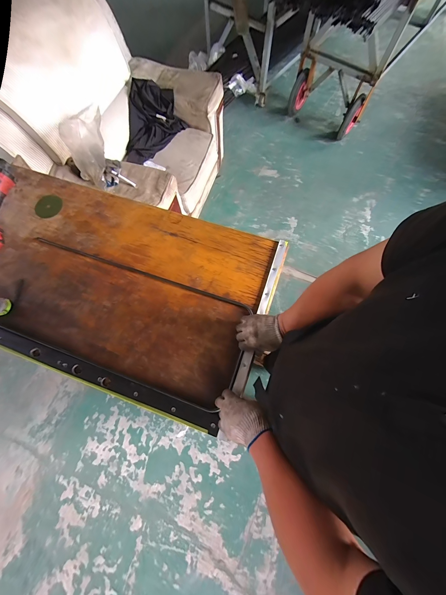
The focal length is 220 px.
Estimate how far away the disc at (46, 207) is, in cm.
85.6
